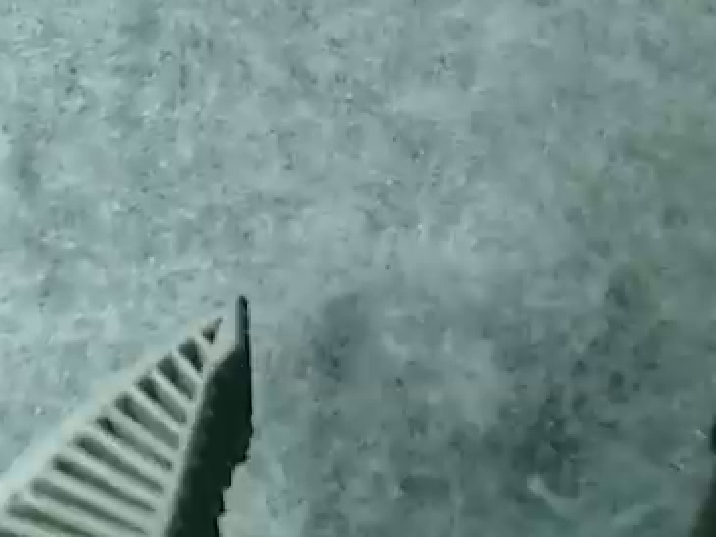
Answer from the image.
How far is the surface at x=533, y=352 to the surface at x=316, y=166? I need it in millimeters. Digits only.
45
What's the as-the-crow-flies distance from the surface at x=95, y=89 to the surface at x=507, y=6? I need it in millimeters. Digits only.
69
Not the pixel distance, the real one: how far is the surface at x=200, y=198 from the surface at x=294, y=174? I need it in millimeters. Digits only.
16
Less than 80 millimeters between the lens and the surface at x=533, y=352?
Nope
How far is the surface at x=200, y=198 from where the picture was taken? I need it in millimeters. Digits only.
142
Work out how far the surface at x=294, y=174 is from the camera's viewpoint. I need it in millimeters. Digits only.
144
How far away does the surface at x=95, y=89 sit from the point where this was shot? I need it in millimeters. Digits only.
142
